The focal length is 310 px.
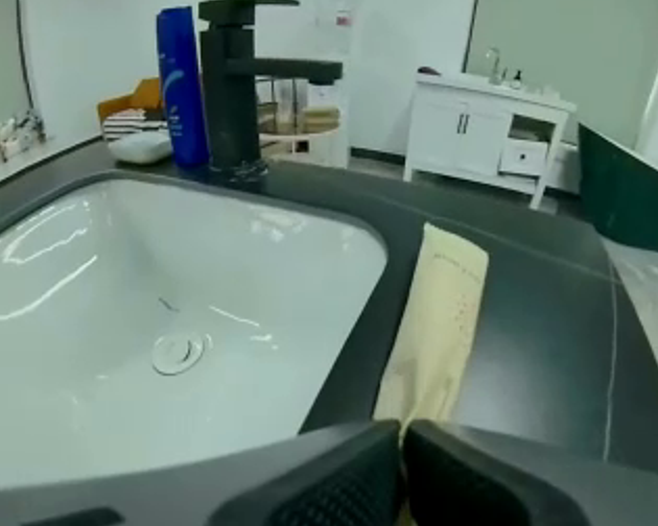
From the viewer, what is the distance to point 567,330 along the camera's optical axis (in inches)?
6.44

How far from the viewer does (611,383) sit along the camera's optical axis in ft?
0.425

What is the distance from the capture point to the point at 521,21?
5.750 feet

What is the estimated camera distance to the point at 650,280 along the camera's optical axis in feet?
4.389

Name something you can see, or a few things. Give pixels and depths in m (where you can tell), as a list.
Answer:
- counter (552,339): 0.160 m
- packet (435,318)

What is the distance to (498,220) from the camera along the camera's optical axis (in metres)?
0.277

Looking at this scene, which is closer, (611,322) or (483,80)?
(611,322)

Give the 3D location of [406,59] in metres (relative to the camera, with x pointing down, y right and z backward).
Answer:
(-1.663, 0.563, -2.247)

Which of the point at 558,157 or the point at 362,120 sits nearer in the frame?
the point at 558,157

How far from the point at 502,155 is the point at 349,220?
2038 millimetres

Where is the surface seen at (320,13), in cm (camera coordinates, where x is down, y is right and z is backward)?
(-179.7, -13.8, -197.0)

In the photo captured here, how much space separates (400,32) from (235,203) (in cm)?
263.9

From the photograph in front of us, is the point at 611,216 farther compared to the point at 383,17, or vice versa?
the point at 383,17

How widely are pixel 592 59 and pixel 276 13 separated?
106.13 inches

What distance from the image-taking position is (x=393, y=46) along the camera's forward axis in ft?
7.326

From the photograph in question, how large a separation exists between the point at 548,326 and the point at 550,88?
256.7cm

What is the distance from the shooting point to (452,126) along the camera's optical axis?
1.887 m

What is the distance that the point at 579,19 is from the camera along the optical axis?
1528 millimetres
